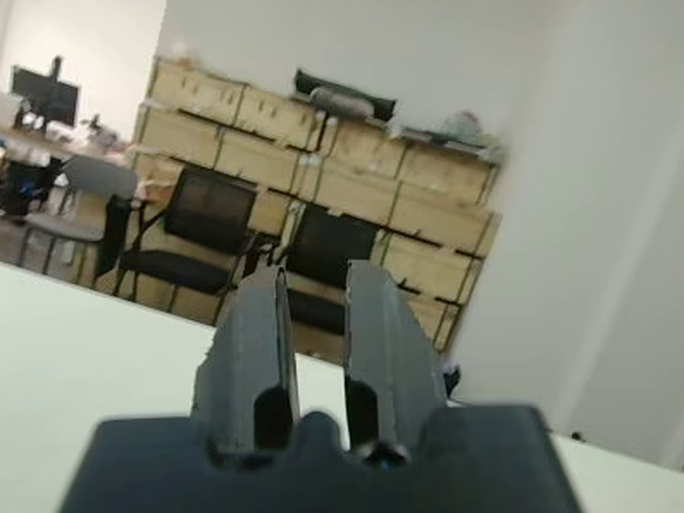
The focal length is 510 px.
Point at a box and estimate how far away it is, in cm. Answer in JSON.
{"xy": [181, 88], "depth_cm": 302.4}
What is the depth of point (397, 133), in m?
2.794
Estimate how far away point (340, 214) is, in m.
2.759
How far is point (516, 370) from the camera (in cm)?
259.9
